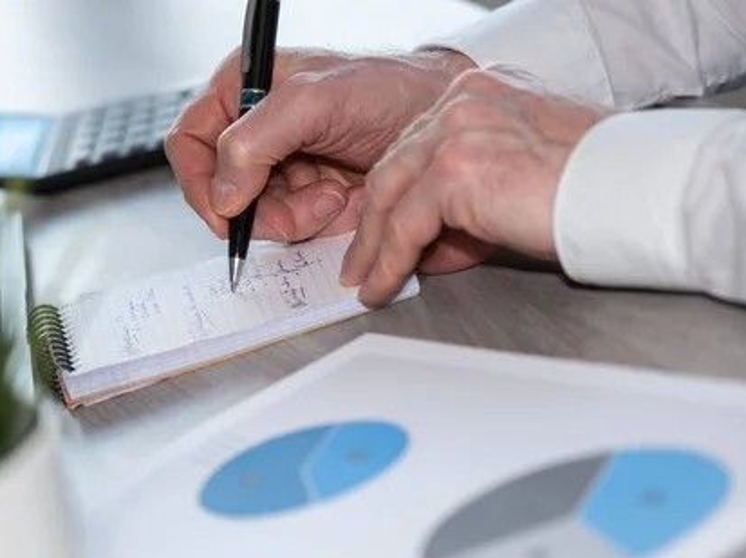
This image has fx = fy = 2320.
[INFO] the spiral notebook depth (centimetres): 80
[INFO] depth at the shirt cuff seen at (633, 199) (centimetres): 75
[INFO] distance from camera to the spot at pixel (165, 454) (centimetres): 72
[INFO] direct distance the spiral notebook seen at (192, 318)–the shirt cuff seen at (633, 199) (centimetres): 16
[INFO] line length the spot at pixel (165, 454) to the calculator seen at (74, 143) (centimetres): 32
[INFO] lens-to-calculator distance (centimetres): 100
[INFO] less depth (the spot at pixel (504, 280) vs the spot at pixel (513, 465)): spot at pixel (513, 465)
